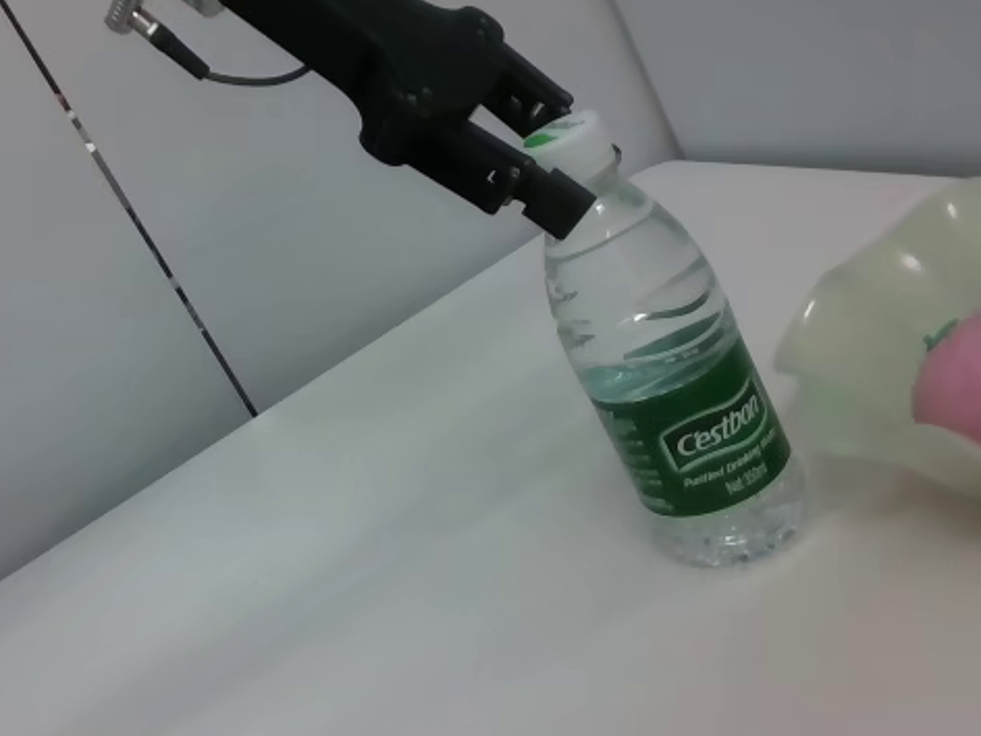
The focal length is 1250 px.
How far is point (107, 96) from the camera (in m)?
0.835
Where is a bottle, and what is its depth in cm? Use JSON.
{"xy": [651, 337], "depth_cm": 44.3}
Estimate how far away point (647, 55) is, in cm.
88.7
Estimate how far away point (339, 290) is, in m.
0.910
